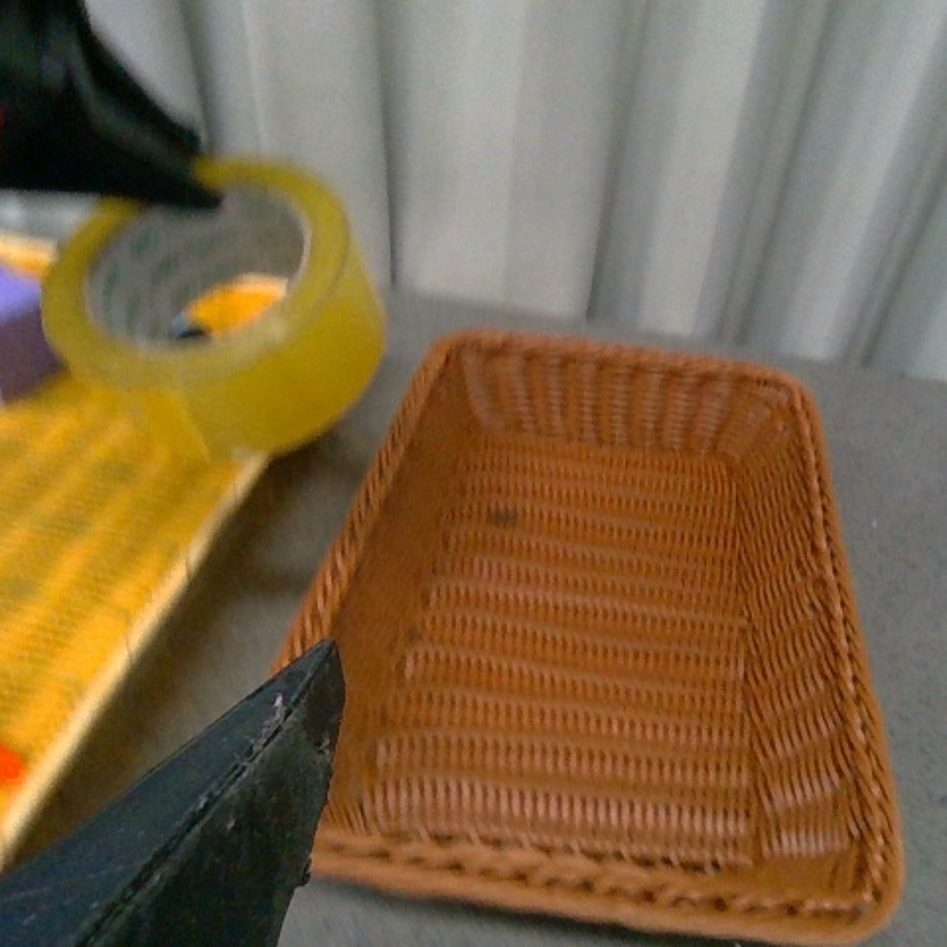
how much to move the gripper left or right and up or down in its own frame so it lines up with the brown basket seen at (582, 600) Move the gripper 1.1 centimeters to the left and 19.4 centimeters down.
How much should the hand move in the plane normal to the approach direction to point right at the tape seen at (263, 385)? To line the gripper up with the tape seen at (263, 385) in its own frame, it should move 12.4 centimeters to the left and 4.0 centimeters down.
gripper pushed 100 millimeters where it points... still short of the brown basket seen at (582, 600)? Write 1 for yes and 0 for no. 1
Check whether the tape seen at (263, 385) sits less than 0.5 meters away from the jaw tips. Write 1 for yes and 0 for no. 1
